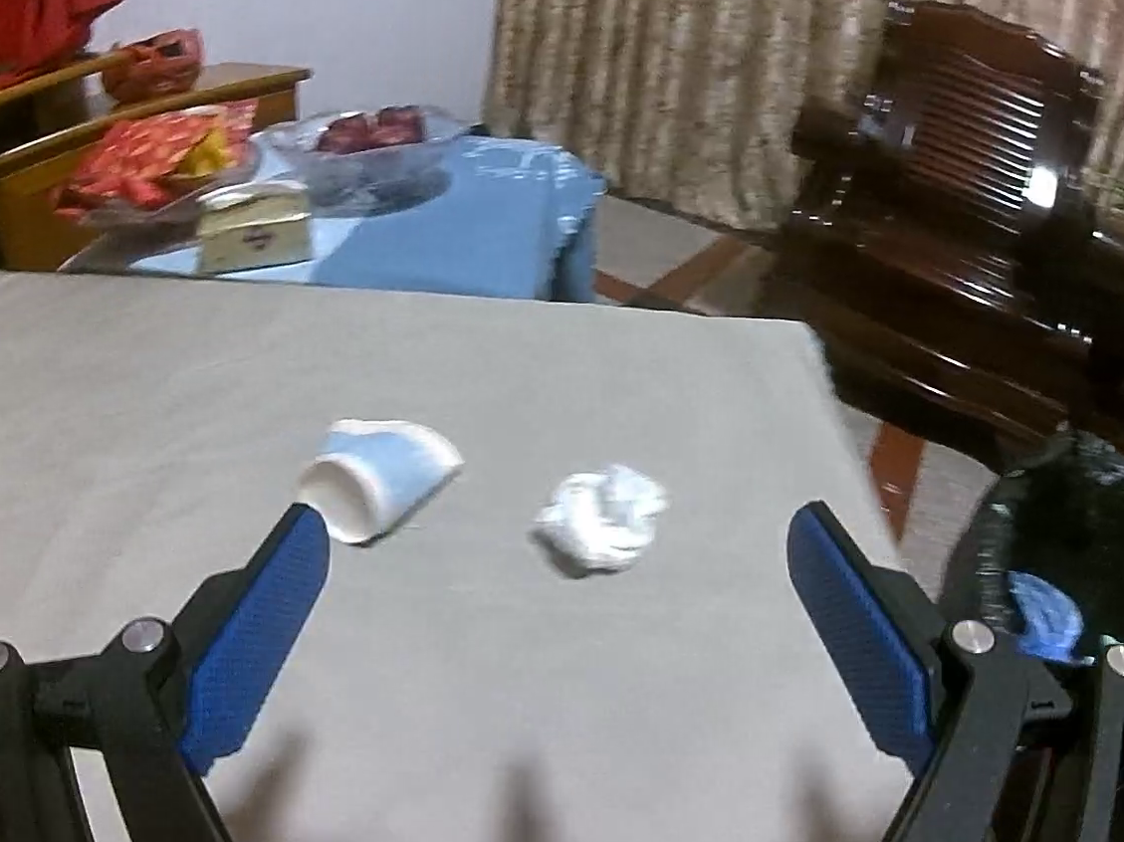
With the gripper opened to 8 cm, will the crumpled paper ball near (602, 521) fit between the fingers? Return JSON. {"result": true}
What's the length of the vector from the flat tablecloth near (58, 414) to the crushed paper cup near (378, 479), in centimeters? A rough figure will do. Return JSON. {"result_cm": 30}
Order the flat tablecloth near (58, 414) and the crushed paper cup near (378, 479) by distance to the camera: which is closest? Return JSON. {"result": "crushed paper cup"}
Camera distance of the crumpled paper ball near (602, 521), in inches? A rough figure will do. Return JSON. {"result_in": 12}
